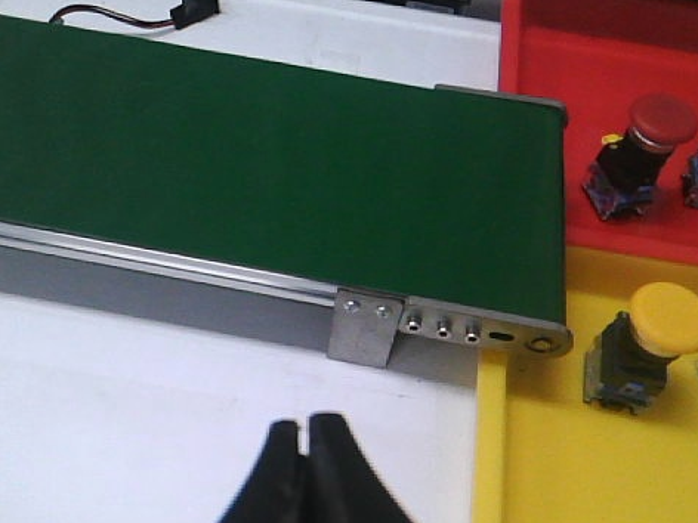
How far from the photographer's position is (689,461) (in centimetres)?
38.7

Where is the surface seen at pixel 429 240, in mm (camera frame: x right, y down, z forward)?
(40, -11, 371)

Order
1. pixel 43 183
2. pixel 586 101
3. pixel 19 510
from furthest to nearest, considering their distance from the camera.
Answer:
1. pixel 586 101
2. pixel 43 183
3. pixel 19 510

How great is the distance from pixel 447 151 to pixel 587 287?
0.121m

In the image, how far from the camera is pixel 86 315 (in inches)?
16.00

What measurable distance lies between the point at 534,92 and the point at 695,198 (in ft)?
0.441

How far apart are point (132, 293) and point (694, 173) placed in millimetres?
356

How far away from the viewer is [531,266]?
14.47 inches

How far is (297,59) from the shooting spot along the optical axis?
0.552 meters

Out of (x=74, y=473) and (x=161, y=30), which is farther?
(x=161, y=30)

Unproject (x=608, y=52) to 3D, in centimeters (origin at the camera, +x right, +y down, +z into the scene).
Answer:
(19.8, -16.0, 57.9)

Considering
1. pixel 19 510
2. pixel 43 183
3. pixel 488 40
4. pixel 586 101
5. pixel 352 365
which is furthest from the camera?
pixel 488 40

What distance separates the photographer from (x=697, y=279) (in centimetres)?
43.1

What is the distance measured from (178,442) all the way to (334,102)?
0.682 ft

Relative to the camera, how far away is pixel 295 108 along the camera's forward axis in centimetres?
41.6

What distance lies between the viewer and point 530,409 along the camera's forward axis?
1.300 feet

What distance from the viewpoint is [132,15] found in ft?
1.849

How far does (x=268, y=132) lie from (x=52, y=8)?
0.899ft

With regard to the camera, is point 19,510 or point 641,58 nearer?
point 19,510

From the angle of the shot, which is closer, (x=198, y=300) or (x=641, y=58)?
(x=198, y=300)

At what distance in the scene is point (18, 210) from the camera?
13.99 inches

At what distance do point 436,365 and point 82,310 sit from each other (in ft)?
0.669

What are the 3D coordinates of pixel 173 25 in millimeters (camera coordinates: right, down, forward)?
(-135, -181, 558)
